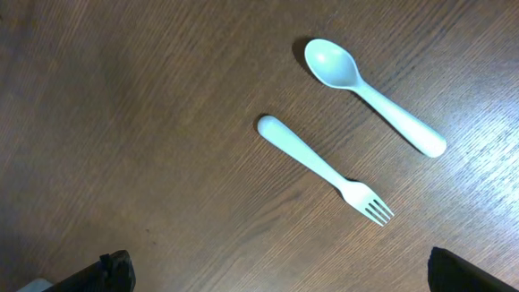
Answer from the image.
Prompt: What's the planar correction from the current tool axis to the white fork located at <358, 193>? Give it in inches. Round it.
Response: right by 3 and down by 3

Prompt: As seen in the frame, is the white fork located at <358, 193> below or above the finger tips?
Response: Above

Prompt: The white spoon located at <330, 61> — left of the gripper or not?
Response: No

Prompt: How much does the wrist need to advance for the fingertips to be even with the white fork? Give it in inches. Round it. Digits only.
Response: 7

